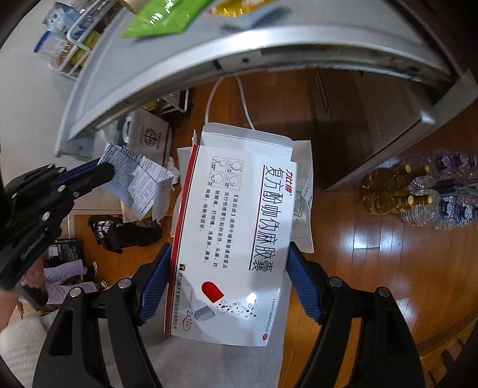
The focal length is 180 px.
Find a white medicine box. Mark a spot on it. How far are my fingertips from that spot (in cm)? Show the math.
Where the fingertips would meet: at (232, 252), depth ~ 12.9 cm
White medicine box: at (235, 226), depth ~ 10.5 cm
Forward = object depth - fingertip depth = 10.5 - 12.9 = -2.4 cm
Right of the fingertips ~ 0.2 cm
Down from the fingertips ~ -2.2 cm
Straight-line distance = sqrt(forward**2 + right**2 + down**2) = sqrt((-2.4)**2 + 0.2**2 + (-2.2)**2) = 3.3 cm
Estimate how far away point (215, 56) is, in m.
0.079
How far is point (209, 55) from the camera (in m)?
0.080
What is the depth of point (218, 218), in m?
0.106
